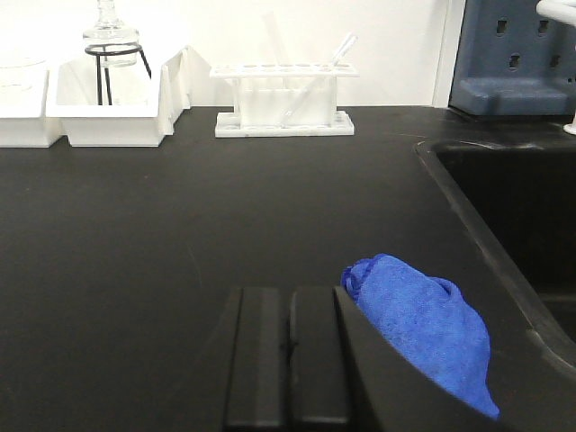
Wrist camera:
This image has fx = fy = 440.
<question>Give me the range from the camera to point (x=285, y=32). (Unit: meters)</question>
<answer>around 0.789 m</answer>
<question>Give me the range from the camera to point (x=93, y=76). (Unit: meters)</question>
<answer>around 0.716 m</answer>
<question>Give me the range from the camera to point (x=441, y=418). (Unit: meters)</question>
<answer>around 0.066 m</answer>
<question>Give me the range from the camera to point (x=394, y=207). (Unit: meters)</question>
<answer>around 0.508 m</answer>
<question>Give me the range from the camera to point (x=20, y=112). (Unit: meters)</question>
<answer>around 0.624 m</answer>
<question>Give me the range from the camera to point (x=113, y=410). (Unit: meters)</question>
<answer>around 0.286 m</answer>
